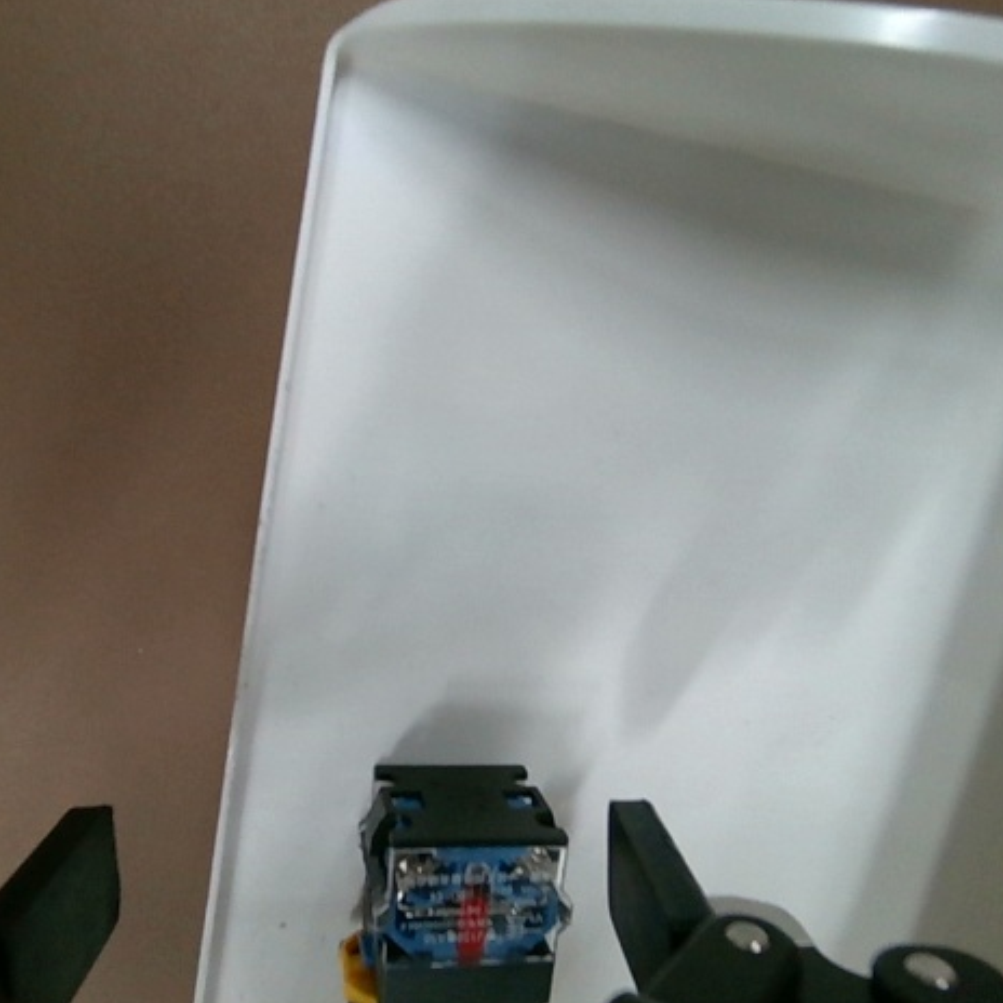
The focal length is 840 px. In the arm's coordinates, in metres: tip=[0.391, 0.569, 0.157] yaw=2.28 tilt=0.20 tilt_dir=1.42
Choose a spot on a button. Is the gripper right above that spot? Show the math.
Button: at (463, 902)
Where the gripper would land: (362, 818)
Gap right in the image: about 0.017 m
Gap up in the image: about -0.007 m
Image right, in the arm's axes = (cos(yaw), sin(yaw)) = (cos(2.28), sin(2.28)) = (-0.651, 0.759)
Image up, in the arm's axes = (-sin(yaw), cos(yaw)) = (-0.759, -0.651)
Move = gap right * image right + gap up * image up = 0.017 * (-0.651, 0.759) + (-0.007) * (-0.759, -0.651) = (-0.006, 0.017) m
Goal = tip + move = (0.391, 0.569) + (-0.006, 0.017) = (0.385, 0.586) m
Length of the move = sqrt((-0.006)^2 + 0.017^2) = 0.018 m
Lined up (within 0.02 m)? 0.018 < 0.02, so yes
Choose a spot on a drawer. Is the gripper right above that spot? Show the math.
Drawer: at (651, 424)
Where the gripper would land: (362, 818)
Gap right in the image: about 0.059 m
Gap up in the image: about 0.073 m
Image right, in the arm's axes = (cos(yaw), sin(yaw)) = (cos(2.28), sin(2.28)) = (-0.651, 0.759)
Image up, in the arm's axes = (-sin(yaw), cos(yaw)) = (-0.759, -0.651)
Move = gap right * image right + gap up * image up = 0.059 * (-0.651, 0.759) + 0.073 * (-0.759, -0.651) = (-0.094, -0.003) m
Goal = tip + move = (0.391, 0.569) + (-0.094, -0.003) = (0.297, 0.566) m
Length of the move = sqrt((-0.094)^2 + (-0.003)^2) = 0.094 m
Lined up (within 0.02 m)? 0.094 >= 0.02, so no
